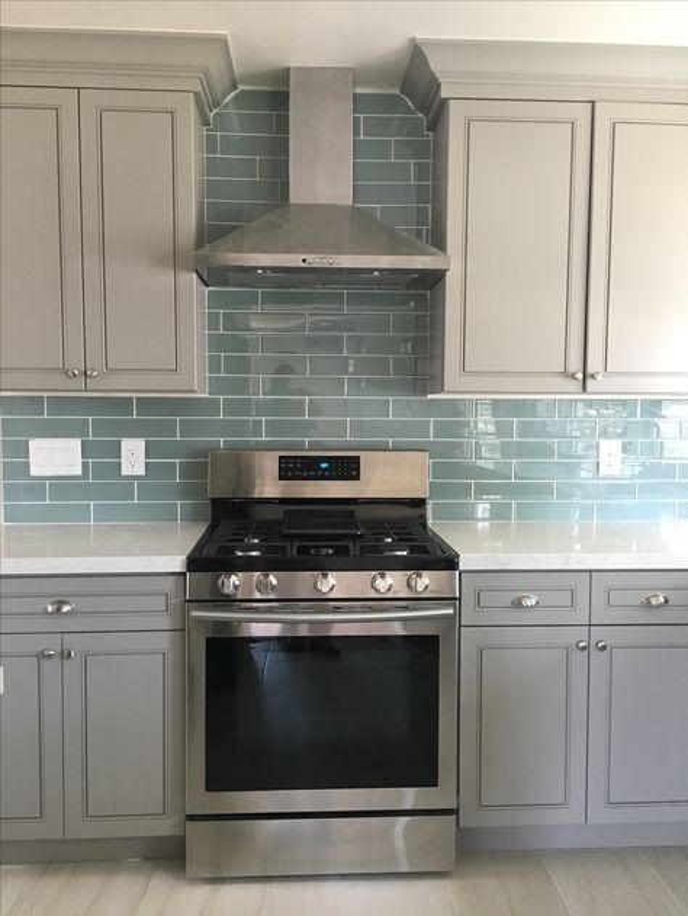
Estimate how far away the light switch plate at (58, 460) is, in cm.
265.2
